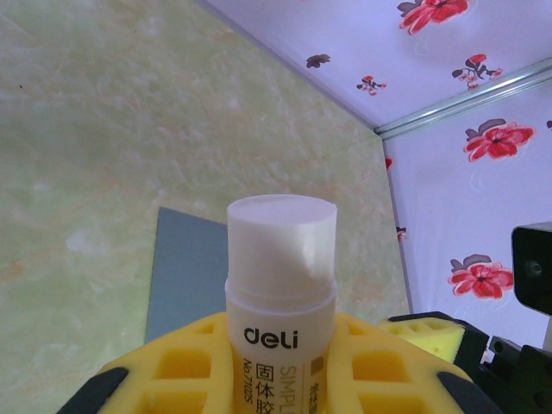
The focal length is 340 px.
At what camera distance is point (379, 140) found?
78.5cm

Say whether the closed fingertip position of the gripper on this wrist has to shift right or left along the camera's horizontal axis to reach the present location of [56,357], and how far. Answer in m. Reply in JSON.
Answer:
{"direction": "left", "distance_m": 0.148}

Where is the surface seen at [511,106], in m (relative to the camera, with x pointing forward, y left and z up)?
(0.669, -0.469, 0.200)

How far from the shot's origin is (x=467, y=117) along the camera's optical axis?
71.9 centimetres

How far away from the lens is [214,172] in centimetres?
37.1

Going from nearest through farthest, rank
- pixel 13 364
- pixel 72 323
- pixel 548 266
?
pixel 548 266
pixel 13 364
pixel 72 323

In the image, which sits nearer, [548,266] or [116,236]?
[548,266]

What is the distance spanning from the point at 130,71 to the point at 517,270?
34.2 centimetres

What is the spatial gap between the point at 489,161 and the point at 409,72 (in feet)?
0.810

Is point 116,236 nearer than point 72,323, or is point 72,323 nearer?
point 72,323

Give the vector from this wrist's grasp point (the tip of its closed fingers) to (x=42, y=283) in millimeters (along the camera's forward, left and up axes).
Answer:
(133, 160, -22)

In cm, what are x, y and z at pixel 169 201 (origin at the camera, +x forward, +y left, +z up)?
(31.9, 10.0, 0.5)

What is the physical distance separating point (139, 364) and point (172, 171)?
28.1cm

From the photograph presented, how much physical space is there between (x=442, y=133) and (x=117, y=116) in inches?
27.03

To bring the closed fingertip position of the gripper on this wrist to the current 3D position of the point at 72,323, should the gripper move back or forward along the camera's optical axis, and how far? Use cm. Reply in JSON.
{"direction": "forward", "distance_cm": 14.1}

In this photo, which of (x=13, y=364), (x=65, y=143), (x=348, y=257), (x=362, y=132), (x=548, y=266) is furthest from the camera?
(x=362, y=132)

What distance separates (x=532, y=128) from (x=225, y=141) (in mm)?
605

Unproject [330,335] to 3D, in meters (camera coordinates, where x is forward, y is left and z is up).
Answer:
(0.074, -0.012, -0.028)

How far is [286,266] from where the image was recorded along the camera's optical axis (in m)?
0.063

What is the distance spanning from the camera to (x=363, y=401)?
58 mm

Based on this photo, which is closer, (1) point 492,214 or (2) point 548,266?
(2) point 548,266

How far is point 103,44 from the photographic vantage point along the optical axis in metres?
0.304

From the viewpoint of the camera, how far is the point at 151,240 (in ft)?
0.971

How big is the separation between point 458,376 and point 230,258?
0.048 metres

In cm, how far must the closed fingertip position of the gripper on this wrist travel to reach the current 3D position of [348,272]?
46.6

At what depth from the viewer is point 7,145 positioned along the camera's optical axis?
231 millimetres

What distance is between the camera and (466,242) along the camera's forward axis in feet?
2.247
